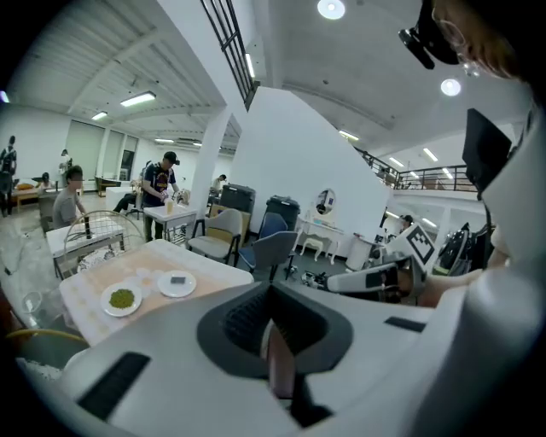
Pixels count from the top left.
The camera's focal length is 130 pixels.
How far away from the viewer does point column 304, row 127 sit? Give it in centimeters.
The camera is 244.3 centimeters from point column 304, row 127.
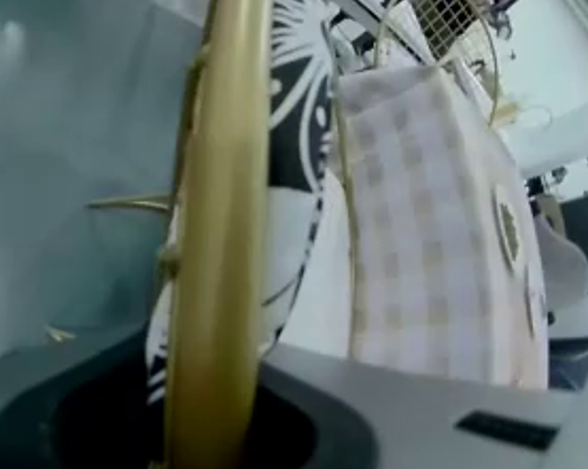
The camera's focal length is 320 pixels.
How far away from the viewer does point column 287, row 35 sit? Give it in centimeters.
The camera is 8.4 centimeters from point column 287, row 35.
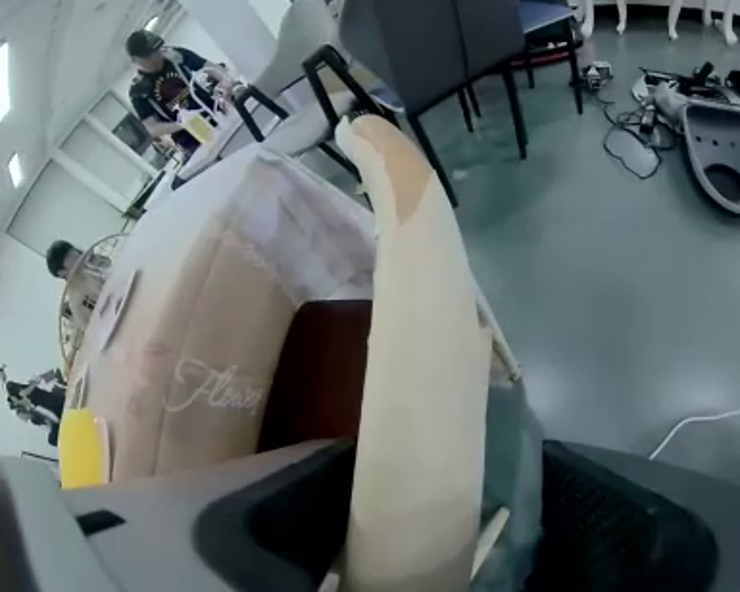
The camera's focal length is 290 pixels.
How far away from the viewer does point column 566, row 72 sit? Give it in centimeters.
The camera is 100.8 centimeters from point column 566, row 72.
